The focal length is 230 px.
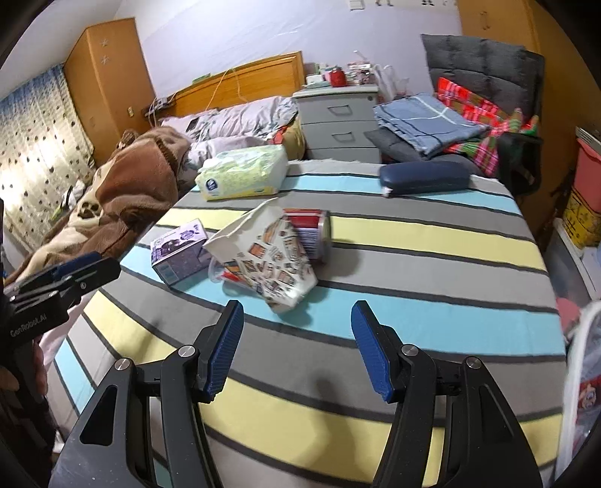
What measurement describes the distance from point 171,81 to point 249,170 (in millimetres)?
1917

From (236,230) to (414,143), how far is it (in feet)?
1.661

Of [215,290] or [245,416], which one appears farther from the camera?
[215,290]

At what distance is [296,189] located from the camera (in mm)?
326

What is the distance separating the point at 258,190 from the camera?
0.323 meters

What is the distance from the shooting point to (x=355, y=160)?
1026 millimetres

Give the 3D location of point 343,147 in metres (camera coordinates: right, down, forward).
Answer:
(0.229, -0.477, 0.997)

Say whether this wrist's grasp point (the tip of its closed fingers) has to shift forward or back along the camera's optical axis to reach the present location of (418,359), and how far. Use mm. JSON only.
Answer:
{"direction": "back", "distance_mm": 61}

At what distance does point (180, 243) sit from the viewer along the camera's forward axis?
0.225 m

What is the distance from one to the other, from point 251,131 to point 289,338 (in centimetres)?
104.6

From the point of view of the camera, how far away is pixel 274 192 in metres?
0.325

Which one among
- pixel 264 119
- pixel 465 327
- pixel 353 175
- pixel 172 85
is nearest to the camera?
pixel 465 327

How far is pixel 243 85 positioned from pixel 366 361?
1606 mm

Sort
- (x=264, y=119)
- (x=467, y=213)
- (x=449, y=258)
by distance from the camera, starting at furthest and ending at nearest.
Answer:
(x=264, y=119) > (x=467, y=213) > (x=449, y=258)

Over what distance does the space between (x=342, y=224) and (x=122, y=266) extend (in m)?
0.322

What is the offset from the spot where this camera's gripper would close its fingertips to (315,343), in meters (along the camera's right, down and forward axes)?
(0.014, 0.033, 0.030)

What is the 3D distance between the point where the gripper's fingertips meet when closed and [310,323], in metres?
0.050

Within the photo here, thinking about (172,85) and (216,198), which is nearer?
(216,198)

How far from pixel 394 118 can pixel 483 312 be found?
650 millimetres

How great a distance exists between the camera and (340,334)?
160 mm

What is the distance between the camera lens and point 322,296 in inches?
7.43

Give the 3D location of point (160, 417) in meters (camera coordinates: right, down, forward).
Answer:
(-0.107, 0.135, 0.124)

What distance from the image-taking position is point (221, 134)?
3.537ft

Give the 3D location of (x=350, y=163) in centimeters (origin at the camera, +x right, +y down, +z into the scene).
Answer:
(9.0, -13.7, 34.7)

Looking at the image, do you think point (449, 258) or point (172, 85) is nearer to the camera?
point (449, 258)

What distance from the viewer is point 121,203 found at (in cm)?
50.7

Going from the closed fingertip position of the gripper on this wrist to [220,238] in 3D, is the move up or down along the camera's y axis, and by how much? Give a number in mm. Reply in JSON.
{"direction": "up", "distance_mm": 44}
